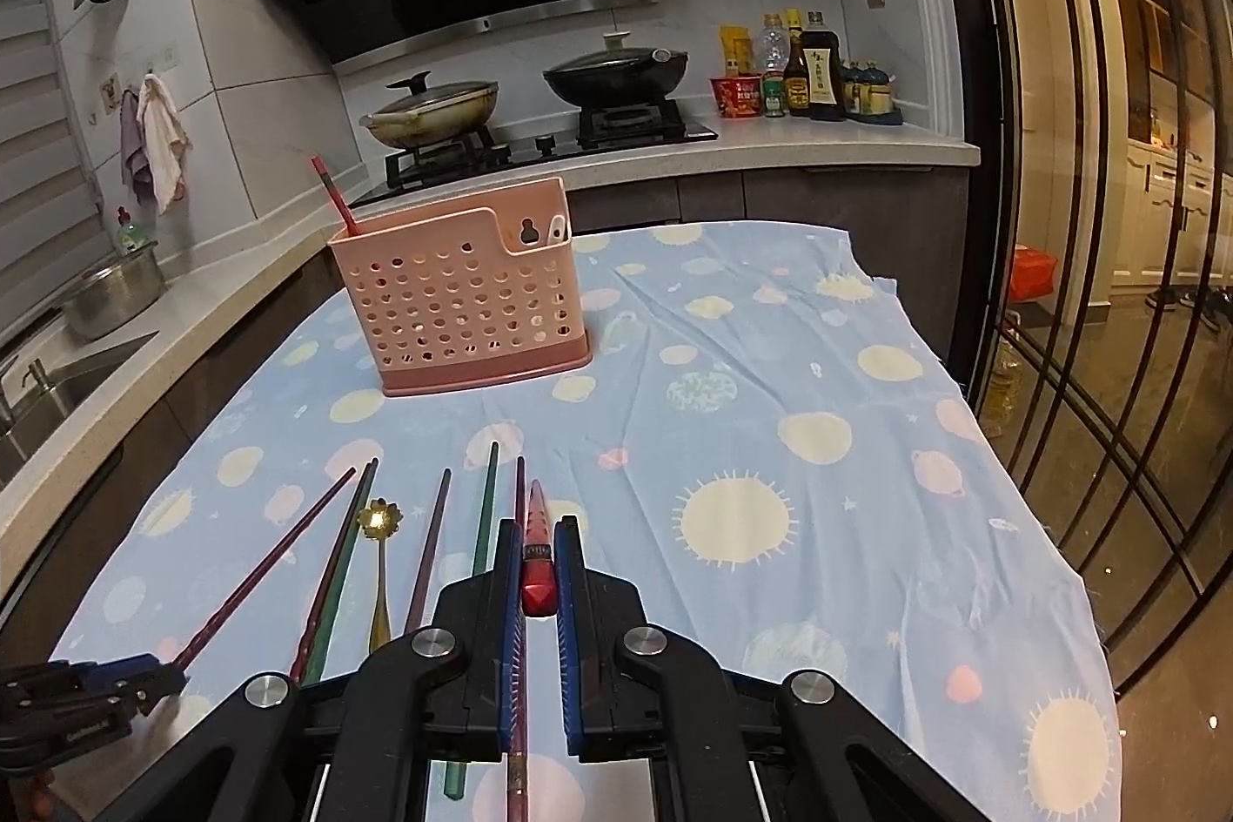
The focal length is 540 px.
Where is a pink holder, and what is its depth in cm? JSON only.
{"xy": [457, 299], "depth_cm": 41.3}
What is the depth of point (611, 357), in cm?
44.1
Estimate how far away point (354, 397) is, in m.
0.48
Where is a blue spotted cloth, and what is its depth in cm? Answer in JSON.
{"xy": [761, 449], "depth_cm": 31.9}
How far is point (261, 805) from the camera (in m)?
0.04
